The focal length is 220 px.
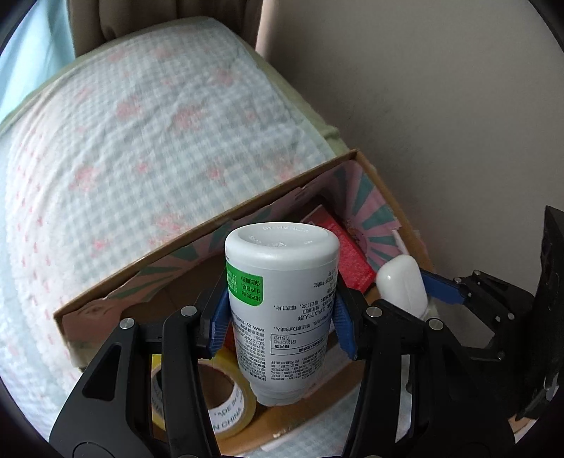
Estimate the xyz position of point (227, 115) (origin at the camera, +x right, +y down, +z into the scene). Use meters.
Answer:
(-0.076, -0.143, 0.274)

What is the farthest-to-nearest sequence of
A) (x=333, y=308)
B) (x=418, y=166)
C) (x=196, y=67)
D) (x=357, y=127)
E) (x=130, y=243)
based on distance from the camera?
(x=357, y=127) > (x=418, y=166) > (x=196, y=67) > (x=130, y=243) > (x=333, y=308)

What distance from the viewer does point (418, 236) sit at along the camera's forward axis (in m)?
0.43

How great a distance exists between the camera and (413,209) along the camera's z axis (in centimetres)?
42.3

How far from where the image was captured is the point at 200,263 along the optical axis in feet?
0.70

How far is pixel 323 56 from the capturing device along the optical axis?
1.353ft

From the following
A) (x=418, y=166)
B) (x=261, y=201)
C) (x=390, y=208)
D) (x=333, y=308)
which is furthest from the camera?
(x=418, y=166)

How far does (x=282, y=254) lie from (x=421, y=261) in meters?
0.17

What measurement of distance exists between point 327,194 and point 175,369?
23.6 centimetres

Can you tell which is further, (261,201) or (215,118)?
(215,118)

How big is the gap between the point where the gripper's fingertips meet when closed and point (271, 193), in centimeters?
5.8

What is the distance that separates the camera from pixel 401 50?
26.1cm

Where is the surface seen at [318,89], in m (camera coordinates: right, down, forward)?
(0.095, -0.335, 0.490)

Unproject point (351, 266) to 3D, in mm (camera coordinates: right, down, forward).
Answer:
(72, 51, 211)

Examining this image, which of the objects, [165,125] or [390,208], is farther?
[165,125]

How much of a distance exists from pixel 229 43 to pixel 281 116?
230 millimetres

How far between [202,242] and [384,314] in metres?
0.13

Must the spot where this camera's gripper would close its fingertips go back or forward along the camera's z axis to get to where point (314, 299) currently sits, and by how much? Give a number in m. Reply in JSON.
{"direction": "back", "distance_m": 0.048}

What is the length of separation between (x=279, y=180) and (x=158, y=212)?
0.15 m

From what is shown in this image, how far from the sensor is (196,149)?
25.1 centimetres

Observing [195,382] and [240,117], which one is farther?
[240,117]

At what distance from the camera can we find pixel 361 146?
0.47 m

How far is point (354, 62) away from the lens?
1.188 ft

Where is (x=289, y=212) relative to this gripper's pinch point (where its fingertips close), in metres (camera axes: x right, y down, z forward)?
(0.008, -0.040, 0.101)

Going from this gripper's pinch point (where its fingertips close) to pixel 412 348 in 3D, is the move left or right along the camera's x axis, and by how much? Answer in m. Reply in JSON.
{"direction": "right", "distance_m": 0.053}

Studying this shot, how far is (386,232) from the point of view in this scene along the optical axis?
0.654 ft

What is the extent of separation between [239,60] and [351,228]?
343mm
